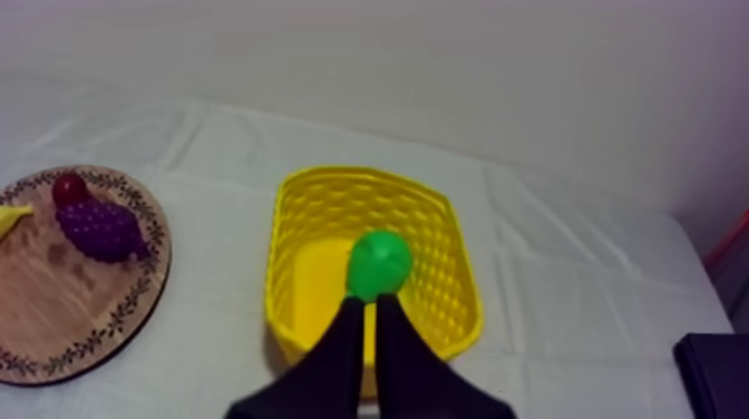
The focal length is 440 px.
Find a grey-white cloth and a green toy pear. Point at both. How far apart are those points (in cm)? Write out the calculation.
Grey-white cloth: at (212, 145), depth ≈ 56.3 cm
Green toy pear: at (380, 262), depth ≈ 42.0 cm
Offset across the image ≈ 27.4 cm
Depth offset = 56.3 − 42.0 = 14.3 cm
Distance = √(offset across the image² + depth offset²) = √(27.4² + 14.3²) = 30.9 cm
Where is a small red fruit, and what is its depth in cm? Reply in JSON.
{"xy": [70, 187], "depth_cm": 40.0}
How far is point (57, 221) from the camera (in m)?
0.401
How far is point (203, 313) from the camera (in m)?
0.387
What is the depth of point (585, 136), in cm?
66.2
